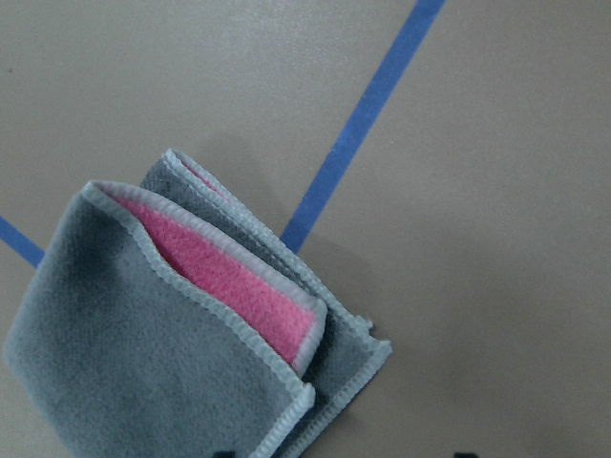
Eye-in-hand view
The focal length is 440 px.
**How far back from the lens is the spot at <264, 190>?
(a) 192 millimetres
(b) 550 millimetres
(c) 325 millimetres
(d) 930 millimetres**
(a) 192 millimetres

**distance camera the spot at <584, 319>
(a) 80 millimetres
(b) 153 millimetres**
(b) 153 millimetres

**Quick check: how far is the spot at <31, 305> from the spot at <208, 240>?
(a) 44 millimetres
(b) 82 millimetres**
(b) 82 millimetres

